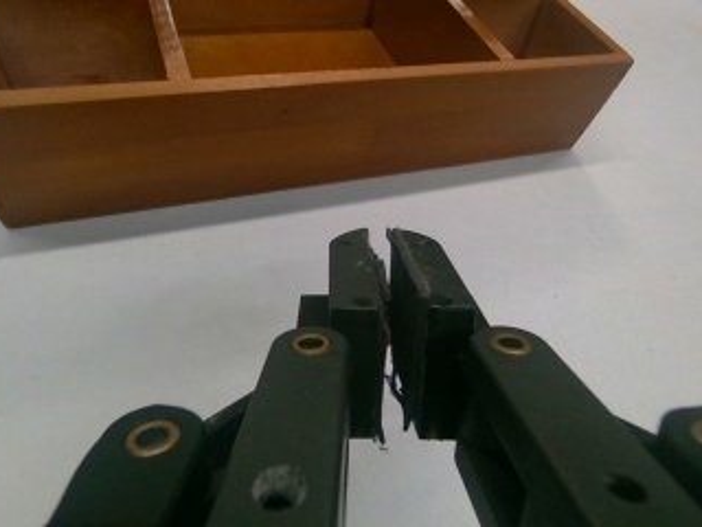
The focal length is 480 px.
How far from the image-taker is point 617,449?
54 mm

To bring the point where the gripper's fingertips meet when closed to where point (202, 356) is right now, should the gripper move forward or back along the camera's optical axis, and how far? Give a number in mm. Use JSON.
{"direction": "forward", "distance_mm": 36}

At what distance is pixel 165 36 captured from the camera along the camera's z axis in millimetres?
162

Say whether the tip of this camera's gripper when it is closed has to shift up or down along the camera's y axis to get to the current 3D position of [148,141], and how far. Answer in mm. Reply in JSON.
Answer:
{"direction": "up", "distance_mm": 42}

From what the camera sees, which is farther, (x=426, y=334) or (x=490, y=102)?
(x=490, y=102)

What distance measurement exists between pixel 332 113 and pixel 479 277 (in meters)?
0.085

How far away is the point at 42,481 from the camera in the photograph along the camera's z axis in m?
0.119

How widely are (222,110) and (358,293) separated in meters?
0.100

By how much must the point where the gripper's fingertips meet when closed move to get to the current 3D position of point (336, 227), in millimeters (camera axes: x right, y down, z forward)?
(-11, -17, 80)

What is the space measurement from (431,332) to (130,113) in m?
0.118

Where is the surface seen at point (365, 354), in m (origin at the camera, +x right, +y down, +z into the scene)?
(0.002, 0.015, 0.081)

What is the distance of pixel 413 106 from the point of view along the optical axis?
18.5 cm

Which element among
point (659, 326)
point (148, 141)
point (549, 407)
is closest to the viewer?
point (549, 407)

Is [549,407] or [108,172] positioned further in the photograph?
[108,172]

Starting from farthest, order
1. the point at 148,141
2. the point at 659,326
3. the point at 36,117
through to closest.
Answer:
the point at 659,326, the point at 148,141, the point at 36,117

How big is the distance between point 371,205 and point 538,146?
0.098 m

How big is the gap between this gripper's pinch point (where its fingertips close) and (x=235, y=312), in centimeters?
6.7

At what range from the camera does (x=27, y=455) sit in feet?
0.401

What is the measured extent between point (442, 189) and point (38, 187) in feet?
0.520

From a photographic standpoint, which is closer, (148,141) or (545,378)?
(545,378)

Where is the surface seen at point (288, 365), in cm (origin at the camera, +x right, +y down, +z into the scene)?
(-0.9, 1.5, 6.8)

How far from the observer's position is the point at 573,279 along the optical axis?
7.80 inches

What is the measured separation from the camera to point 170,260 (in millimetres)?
168

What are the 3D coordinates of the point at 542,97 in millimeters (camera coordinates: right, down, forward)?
(83, -72, 209)

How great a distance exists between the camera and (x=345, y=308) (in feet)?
0.259

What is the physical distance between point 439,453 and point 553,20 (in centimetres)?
21.5

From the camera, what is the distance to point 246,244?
0.178 metres
